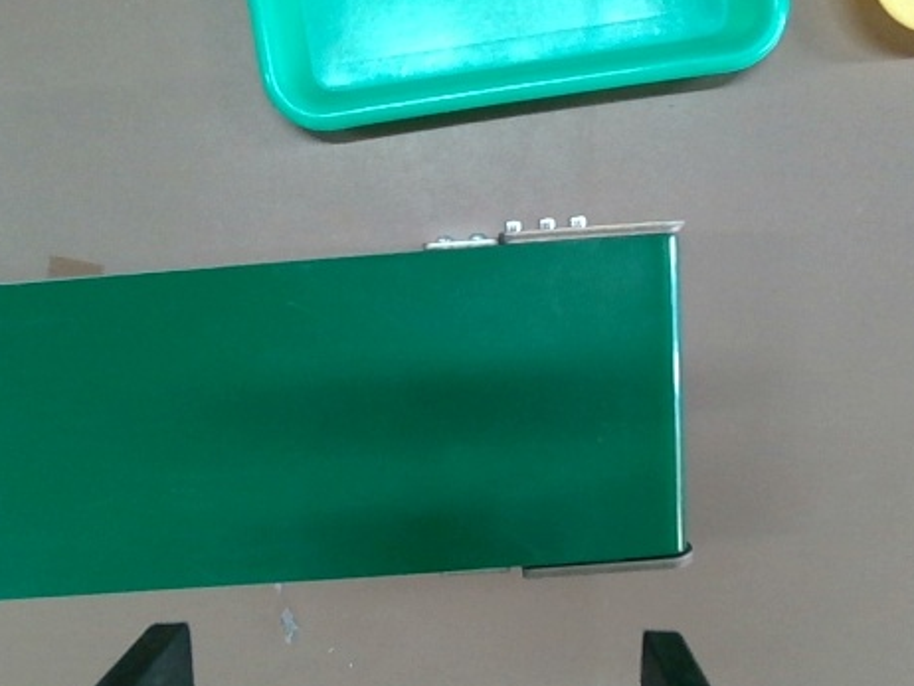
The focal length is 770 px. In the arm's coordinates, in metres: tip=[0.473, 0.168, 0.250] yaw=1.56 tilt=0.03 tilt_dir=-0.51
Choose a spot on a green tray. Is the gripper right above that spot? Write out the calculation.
Green tray: at (432, 2)
Spot straight below the gripper: (451, 444)
Gap right in the picture ≈ -0.009 m
Gap up in the picture ≈ 0.210 m
Picture right, in the arm's axes = (cos(yaw), sin(yaw)) = (cos(1.56), sin(1.56)) = (0.011, 1.000)
Picture up, in the arm's axes = (-sin(yaw), cos(yaw)) = (-1.000, 0.011)
Move = gap right * picture right + gap up * picture up = -0.009 * (0.011, 1.000) + 0.210 * (-1.000, 0.011) = (-0.210, -0.007) m
New position = tip + move = (0.473, 0.168) + (-0.210, -0.007) = (0.263, 0.161) m
Distance to move = sqrt((-0.210)^2 + (-0.007)^2) = 0.210 m
Lined up (within 0.02 m)? 0.210 >= 0.02, so no
